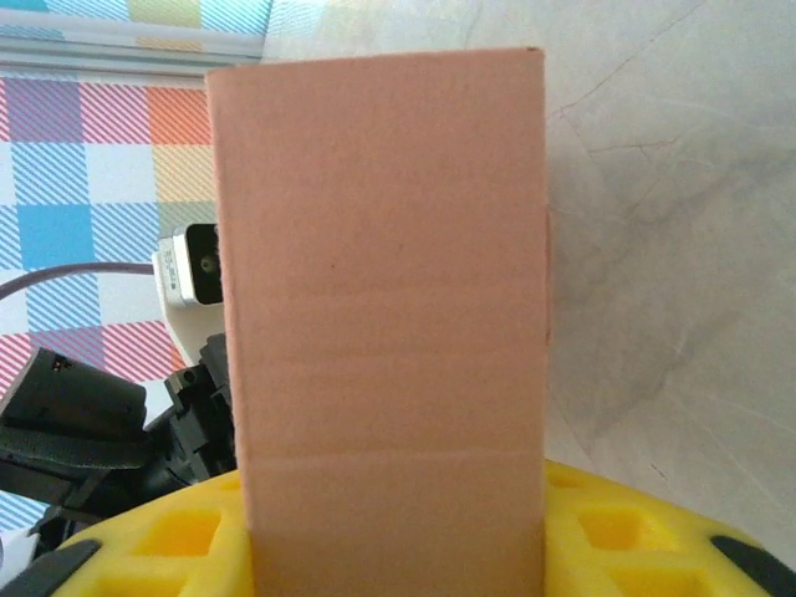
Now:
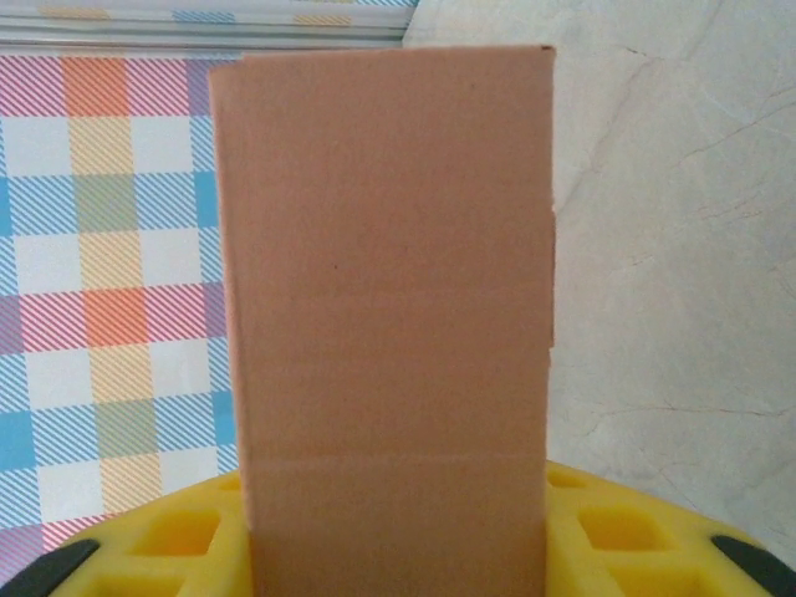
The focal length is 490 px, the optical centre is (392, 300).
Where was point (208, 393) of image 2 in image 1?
hidden
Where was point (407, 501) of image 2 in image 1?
moved
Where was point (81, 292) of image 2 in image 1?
out of view
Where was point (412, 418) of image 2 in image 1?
moved
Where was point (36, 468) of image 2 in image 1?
out of view
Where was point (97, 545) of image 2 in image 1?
on the gripper
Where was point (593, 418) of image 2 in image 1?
hidden
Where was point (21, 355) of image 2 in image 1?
out of view
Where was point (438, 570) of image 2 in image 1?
moved
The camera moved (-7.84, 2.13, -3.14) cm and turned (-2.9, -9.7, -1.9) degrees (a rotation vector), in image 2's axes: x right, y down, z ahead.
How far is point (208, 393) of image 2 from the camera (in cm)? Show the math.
Same point in image 1: hidden, so can't triangulate
Estimated depth ≈ 77.0 cm
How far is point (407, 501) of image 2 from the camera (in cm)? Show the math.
Same point in image 1: it moved, so can't triangulate
Estimated depth ≈ 6.6 cm
